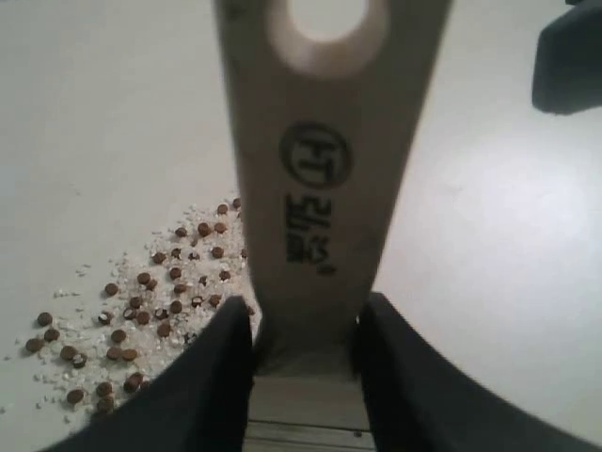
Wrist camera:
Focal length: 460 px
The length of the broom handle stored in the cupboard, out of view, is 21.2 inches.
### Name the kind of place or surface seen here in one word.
Tabletop

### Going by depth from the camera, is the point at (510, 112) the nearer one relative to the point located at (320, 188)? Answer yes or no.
No

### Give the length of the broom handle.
21.2 inches

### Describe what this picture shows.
A pale strip with a hole and dark printed markings extends down between dark gripper fingers, with small brown round pieces and tiny light grains scattered on a pale surface behind it.

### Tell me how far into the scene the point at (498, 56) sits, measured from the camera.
54.3 cm

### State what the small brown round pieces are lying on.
The small brown round pieces are lying on a pale, flat surface among tiny light-coloured grains.

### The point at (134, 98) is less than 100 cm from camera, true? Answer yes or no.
Yes

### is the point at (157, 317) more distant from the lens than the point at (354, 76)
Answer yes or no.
Yes

